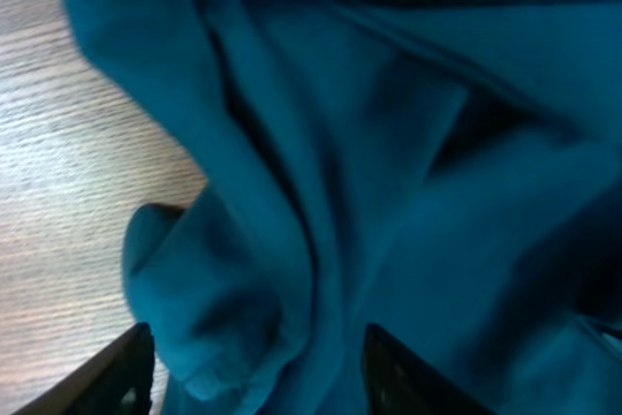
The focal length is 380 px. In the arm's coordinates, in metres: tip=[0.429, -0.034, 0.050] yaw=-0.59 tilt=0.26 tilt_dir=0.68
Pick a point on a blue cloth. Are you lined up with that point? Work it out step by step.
Blue cloth: at (402, 134)
Spot straight below the gripper: (248, 274)
Gap right in the image: about 0.058 m
Gap up in the image: about 0.051 m
Image right, in the arm's axes = (cos(yaw), sin(yaw)) = (cos(-0.59), sin(-0.59)) = (0.831, -0.556)
Image up, in the arm's axes = (-sin(yaw), cos(yaw)) = (0.556, 0.831)
Move = gap right * image right + gap up * image up = 0.058 * (0.831, -0.556) + 0.051 * (0.556, 0.831) = (0.077, 0.010) m
Goal = tip + move = (0.429, -0.034) + (0.077, 0.010) = (0.506, -0.024) m
Length of the move = sqrt(0.077^2 + 0.010^2) = 0.078 m
Lined up (within 0.02 m)? 0.078 >= 0.02, so no
